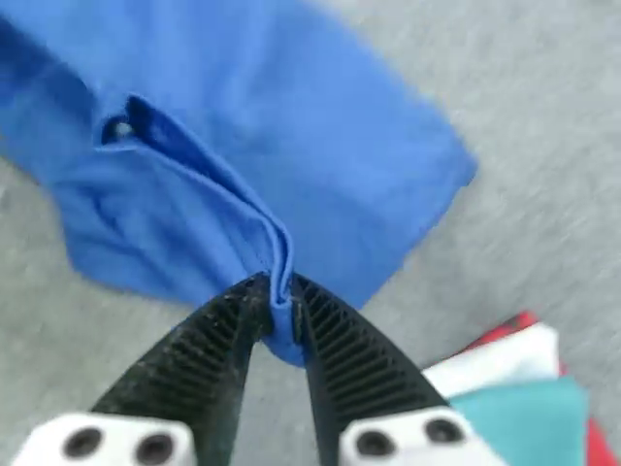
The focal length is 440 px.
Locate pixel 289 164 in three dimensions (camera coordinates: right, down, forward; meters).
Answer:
(-0.008, -0.033, 0.232)

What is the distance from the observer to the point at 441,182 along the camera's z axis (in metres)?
0.236

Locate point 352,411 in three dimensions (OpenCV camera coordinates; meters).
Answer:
(0.009, 0.035, 0.085)

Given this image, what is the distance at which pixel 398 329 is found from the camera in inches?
10.45

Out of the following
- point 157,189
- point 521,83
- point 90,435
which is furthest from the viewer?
point 521,83

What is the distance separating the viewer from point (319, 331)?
0.356 feet

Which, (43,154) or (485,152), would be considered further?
(485,152)

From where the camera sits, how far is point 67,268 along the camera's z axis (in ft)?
0.778

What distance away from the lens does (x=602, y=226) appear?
0.890 feet

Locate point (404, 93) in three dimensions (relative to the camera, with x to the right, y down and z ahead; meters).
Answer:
(0.053, -0.071, 0.237)

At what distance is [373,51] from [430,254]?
0.119 metres

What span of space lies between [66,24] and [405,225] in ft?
0.627

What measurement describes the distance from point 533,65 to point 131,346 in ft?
0.905

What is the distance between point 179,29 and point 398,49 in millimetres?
114

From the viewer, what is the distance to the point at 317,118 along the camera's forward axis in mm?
230

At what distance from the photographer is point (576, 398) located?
235mm

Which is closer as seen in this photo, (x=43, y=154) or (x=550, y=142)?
(x=43, y=154)

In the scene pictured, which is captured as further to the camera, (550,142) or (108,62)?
(550,142)

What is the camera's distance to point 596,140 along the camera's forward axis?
262 millimetres

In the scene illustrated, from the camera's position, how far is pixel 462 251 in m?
0.263

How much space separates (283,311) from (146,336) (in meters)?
0.153

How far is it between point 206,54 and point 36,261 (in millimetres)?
140

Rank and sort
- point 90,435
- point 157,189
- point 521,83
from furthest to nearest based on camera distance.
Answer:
point 521,83, point 157,189, point 90,435
